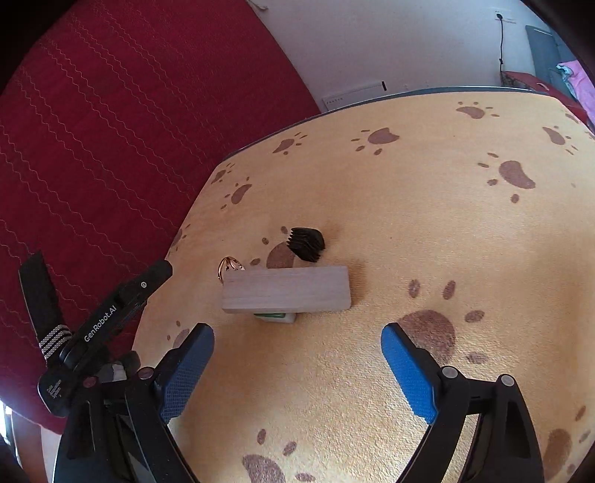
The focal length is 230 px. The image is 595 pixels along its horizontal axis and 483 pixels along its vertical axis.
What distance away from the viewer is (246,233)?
26.9 cm

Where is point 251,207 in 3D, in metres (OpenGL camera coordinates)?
(-0.062, 0.073, -0.294)

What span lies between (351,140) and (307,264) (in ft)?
0.614

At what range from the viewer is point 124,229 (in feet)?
1.032

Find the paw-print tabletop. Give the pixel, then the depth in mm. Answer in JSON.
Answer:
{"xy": [428, 230], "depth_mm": 155}

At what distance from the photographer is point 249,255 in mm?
243

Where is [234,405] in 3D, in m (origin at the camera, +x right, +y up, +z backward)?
(-0.054, -0.119, -0.158)

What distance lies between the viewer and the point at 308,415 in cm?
13.0

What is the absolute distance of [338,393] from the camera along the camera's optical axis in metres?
0.130

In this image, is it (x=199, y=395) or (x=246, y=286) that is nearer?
(x=246, y=286)

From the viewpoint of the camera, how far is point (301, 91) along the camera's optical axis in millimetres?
1020

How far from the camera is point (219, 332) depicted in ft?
0.681

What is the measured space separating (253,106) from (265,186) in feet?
1.906

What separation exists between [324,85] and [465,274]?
1.466m

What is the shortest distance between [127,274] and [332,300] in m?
0.356

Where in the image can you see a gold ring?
(228, 265)

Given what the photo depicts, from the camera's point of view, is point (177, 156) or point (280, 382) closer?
point (280, 382)

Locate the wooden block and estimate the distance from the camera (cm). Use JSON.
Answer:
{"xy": [286, 289], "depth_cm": 15.5}

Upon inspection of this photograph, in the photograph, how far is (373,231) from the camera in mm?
181

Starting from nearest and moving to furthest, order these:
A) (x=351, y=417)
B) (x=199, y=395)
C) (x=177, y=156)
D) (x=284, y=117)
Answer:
1. (x=351, y=417)
2. (x=199, y=395)
3. (x=177, y=156)
4. (x=284, y=117)
